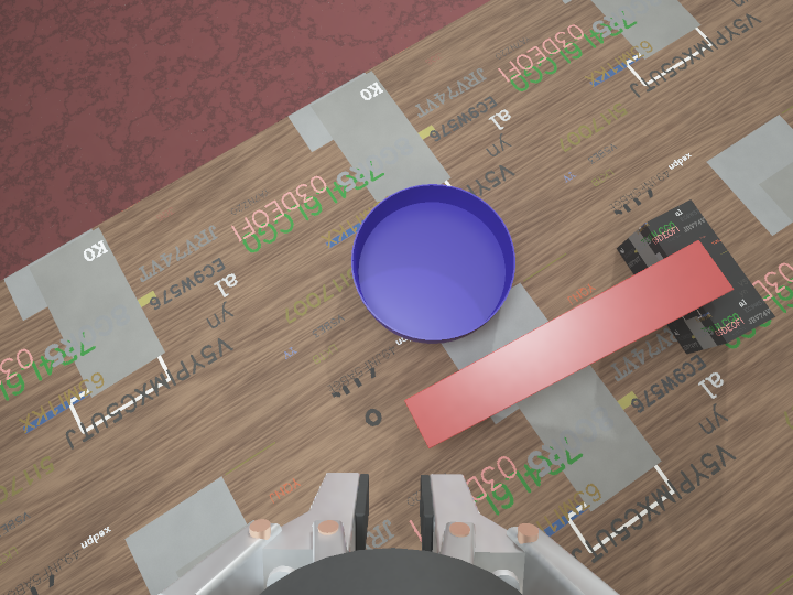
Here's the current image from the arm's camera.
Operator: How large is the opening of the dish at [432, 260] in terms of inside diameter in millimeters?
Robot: 136 mm
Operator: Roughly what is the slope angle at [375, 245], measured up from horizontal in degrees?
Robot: 0°
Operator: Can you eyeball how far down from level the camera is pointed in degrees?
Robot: 76°
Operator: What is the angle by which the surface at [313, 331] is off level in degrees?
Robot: 0°
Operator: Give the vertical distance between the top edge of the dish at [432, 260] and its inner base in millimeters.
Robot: 31 mm
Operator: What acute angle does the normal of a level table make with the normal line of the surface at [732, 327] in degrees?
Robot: 0°
